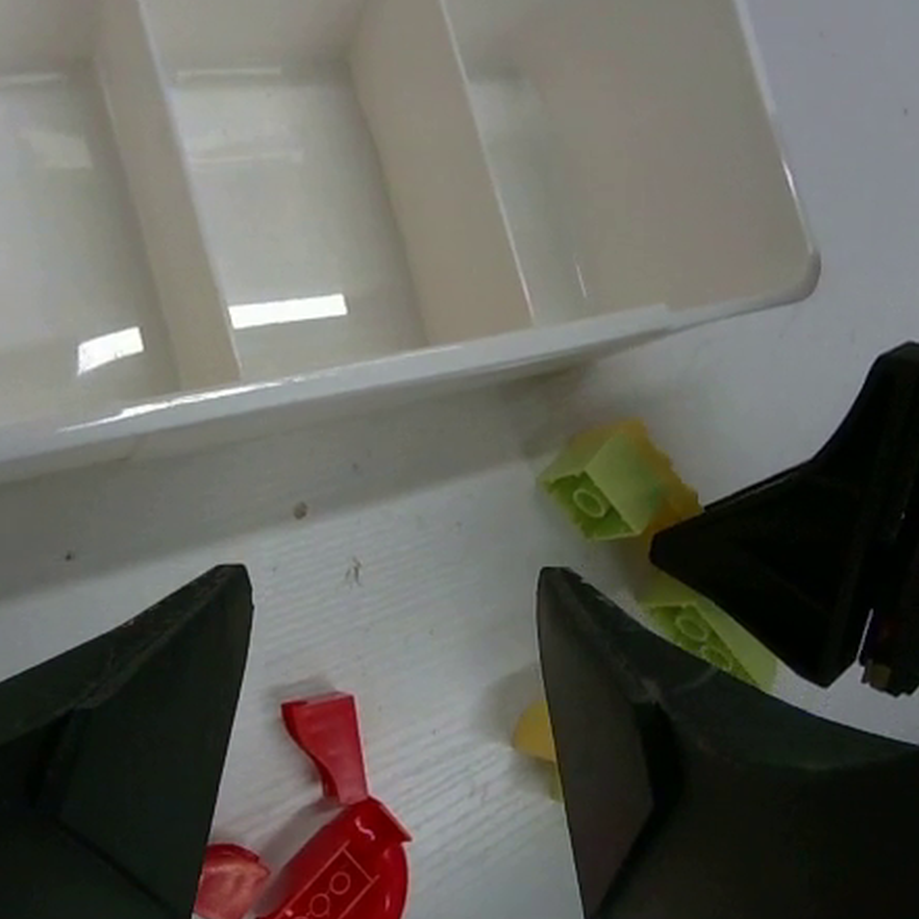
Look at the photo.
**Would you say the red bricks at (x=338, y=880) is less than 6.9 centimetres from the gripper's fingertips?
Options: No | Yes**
No

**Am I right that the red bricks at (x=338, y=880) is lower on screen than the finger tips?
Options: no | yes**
yes

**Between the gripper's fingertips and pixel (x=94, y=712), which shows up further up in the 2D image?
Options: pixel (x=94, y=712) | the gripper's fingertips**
the gripper's fingertips

